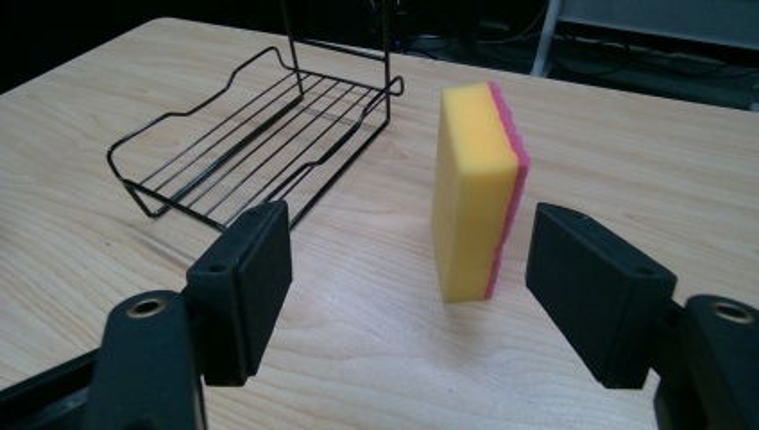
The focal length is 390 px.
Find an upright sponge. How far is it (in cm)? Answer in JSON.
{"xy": [478, 201], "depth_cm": 17.4}
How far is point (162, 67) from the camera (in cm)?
49.5
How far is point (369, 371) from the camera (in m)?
0.218
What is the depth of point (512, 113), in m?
0.373
